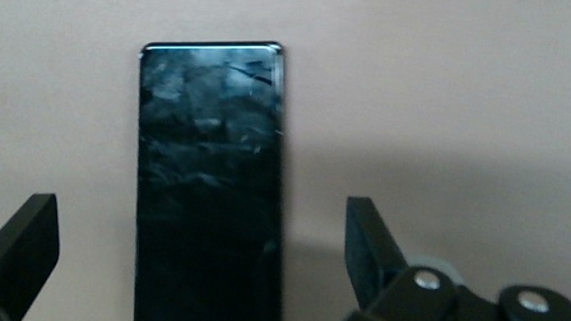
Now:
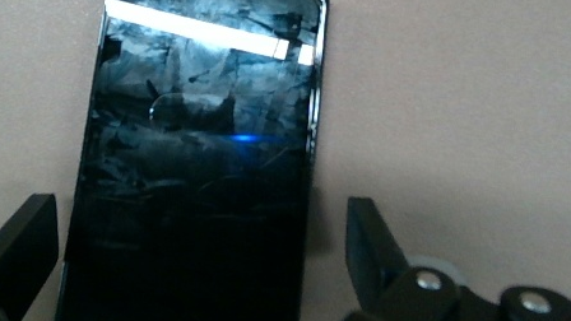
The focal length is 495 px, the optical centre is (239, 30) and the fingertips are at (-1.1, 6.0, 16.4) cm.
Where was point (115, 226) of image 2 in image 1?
[164, 206]
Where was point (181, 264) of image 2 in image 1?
[207, 226]
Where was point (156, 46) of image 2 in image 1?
[174, 91]
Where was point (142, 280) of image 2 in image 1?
[184, 238]
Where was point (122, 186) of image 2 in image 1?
[165, 181]
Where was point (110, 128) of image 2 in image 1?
[152, 145]
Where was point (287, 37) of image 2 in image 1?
[256, 76]
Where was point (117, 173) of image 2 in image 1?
[161, 173]
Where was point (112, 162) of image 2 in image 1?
[157, 166]
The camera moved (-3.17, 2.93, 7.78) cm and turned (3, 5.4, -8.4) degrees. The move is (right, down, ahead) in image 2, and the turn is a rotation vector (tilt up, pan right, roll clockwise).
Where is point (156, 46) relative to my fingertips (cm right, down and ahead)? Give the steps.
Same point in image 1: (174, 91)
Lens distortion: small
With the camera's turn undone = (174, 91) rotated by (-3, -5.4, 8.4) degrees = (115, 105)
Parallax in y = 105 - 46 = 59 px
Pixels from centre = 105 - 30 = 75 px
Depth = (focal length * move down - pixels from centre * move ahead) / parallax = (495 * 2.93 - 75 * 7.78) / 59 = (1450.35 - 583.5) / 59 = 866.85 / 59 = 14.7 cm
Right of the camera = (x - centre x) * depth / focal length = (156 - 239) * 14.7 / 495 = -2.5 cm
Down from the camera = (y - centre y) * depth / focal length = (46 - 30) * 14.7 / 495 = 0.5 cm
Offset = (right, down, depth) - fingertips = (-2.5, 0.5, 14.7) - (-1.1, 6.0, 16.4) = (-1.4, -5.5, -1.7) cm
Is that point where the fingertips would close? no
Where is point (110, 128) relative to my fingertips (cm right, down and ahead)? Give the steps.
Same point in image 1: (152, 145)
Lens distortion: small
With the camera's turn undone = (152, 145) rotated by (-3, -5.4, 8.4) degrees = (83, 158)
Parallax in y = 158 - 128 = 30 px
Pixels from centre = 158 - 30 = 128 px
Depth = (focal length * move down - pixels from centre * move ahead) / parallax = (495 * 2.93 - 128 * 7.78) / 30 = (1450.35 - 995.84) / 30 = 454.51 / 30 = 15.2 cm
Right of the camera = (x - centre x) * depth / focal length = (110 - 239) * 15.2 / 495 = -4.0 cm
Down from the camera = (y - centre y) * depth / focal length = (128 - 30) * 15.2 / 495 = 3.0 cm
Offset = (right, down, depth) - fingertips = (-4.0, 3.0, 15.2) - (-1.1, 6.0, 16.4) = (-2.9, -3.0, -1.2) cm
Is that point where the fingertips would close? no
